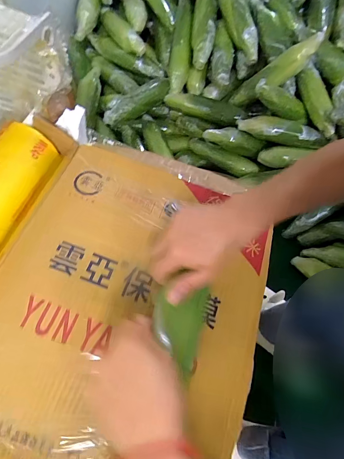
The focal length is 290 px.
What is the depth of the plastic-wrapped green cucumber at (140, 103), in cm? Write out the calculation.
Edge pixels: (103, 120), (169, 86)
Physical size: about 18.4 cm
Size in pixels = sqrt((169 - 103)^2 + (120 - 86)^2) = 74 px
Depth = focal length * physical size / size in pixels = 290 * 18.4 / 74 = 72.1 cm
